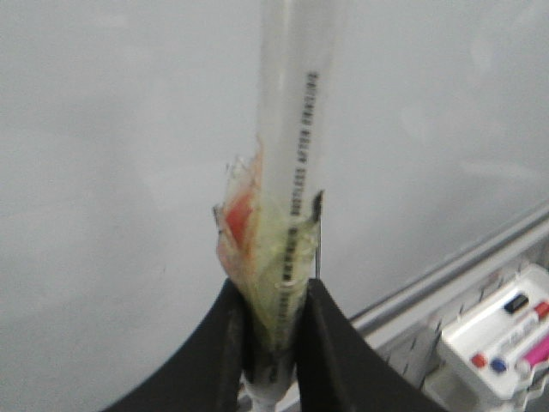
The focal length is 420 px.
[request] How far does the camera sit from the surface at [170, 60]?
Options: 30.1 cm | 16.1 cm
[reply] 16.1 cm
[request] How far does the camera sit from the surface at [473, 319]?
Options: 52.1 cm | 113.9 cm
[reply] 52.1 cm
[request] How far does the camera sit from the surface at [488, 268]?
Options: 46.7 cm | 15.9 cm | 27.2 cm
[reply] 46.7 cm
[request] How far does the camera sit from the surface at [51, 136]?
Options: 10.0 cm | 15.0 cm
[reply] 15.0 cm
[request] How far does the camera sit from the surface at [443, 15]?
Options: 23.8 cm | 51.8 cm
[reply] 23.8 cm
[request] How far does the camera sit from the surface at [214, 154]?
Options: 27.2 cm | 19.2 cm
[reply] 19.2 cm
